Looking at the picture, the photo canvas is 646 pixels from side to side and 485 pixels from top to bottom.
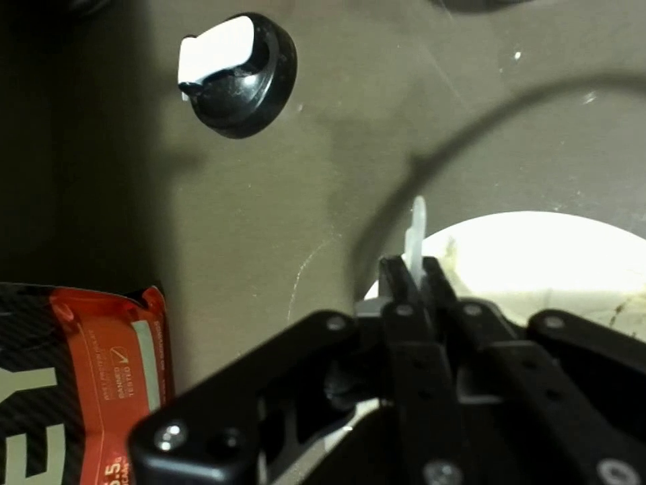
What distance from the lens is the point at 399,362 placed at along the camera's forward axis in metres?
0.098

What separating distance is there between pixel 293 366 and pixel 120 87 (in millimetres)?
468

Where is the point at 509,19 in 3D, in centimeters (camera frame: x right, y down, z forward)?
(10.8, -13.0, 28.7)

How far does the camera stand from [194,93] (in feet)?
1.215

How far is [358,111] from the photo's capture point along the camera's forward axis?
0.334 metres

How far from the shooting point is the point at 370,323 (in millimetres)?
131

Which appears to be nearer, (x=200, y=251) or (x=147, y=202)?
(x=200, y=251)

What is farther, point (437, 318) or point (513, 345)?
point (437, 318)

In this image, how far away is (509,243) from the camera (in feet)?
0.574

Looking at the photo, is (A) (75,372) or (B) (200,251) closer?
(A) (75,372)

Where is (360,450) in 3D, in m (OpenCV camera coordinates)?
(0.006, 0.036, 0.085)

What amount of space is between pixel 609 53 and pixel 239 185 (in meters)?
0.255

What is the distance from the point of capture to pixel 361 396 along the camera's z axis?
125mm

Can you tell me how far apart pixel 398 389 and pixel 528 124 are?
0.227m

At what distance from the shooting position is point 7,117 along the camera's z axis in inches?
20.33

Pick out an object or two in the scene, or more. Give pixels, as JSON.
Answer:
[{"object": "scoop", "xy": [418, 225]}]

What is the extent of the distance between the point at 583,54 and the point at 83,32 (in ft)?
1.654

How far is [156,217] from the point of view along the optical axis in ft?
1.409
